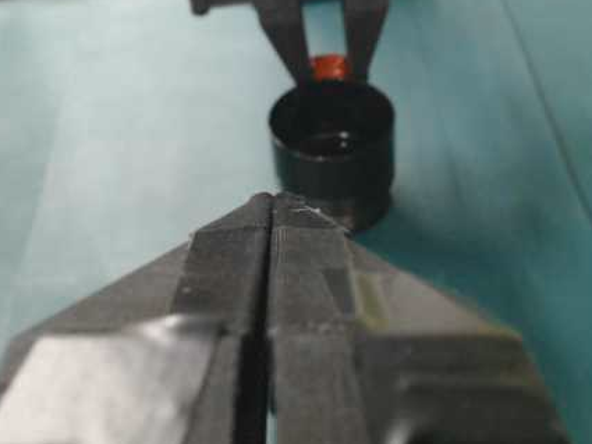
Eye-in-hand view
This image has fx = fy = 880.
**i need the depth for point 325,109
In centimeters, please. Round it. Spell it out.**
fifty-three centimetres

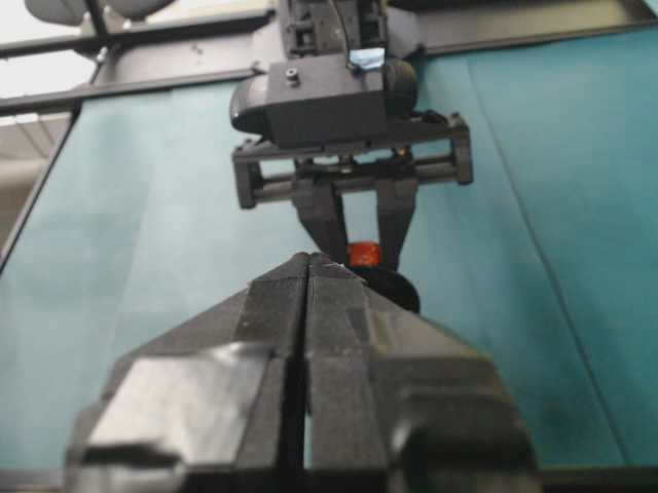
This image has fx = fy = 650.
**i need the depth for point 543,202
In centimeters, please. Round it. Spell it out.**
fifty-six centimetres

